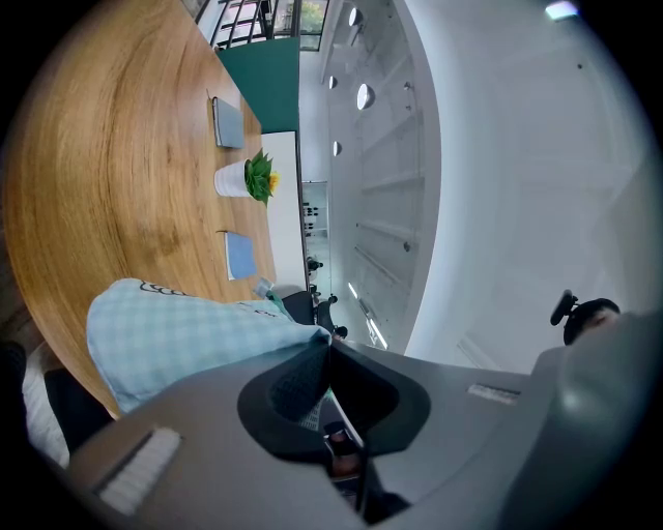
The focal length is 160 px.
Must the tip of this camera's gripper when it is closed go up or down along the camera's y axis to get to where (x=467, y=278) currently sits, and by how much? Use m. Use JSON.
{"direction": "down", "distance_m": 0.172}

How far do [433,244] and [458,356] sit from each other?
90.92 inches

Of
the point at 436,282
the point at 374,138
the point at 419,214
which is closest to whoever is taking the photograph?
the point at 436,282

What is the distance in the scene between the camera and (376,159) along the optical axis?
399.7 centimetres

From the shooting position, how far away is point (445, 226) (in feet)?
4.22

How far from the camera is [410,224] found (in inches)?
118.43

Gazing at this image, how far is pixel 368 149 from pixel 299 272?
509.6 cm

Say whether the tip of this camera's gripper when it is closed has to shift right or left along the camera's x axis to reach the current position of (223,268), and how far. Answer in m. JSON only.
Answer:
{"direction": "left", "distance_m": 0.313}

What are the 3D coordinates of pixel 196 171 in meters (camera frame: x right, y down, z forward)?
(-0.307, -0.206, 0.260)

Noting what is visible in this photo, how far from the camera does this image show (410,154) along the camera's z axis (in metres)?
2.70

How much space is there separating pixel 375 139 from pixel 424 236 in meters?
3.94

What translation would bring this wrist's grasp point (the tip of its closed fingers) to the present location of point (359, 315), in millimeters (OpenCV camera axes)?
(1106, 2027, 5655)

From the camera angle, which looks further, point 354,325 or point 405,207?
point 354,325

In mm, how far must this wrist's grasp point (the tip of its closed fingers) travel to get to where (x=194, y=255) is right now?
347

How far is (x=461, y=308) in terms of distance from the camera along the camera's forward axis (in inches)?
70.92

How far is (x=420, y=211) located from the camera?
2.70 meters

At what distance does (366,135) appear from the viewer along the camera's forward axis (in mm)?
4000

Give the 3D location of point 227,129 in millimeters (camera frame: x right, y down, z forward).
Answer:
(-326, -415, 348)

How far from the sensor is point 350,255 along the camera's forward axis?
611.9 centimetres

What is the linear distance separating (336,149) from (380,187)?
2119mm

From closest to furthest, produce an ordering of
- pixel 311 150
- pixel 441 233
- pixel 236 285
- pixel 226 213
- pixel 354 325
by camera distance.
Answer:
pixel 226 213, pixel 236 285, pixel 441 233, pixel 311 150, pixel 354 325

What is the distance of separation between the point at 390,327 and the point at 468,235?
3.42m

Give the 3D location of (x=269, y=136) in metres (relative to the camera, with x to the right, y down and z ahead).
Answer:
(-0.363, -0.745, 0.745)

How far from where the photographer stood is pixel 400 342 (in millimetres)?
2000

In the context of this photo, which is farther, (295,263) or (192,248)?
(295,263)

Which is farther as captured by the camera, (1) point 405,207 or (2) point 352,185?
(2) point 352,185

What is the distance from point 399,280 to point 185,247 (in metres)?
3.87
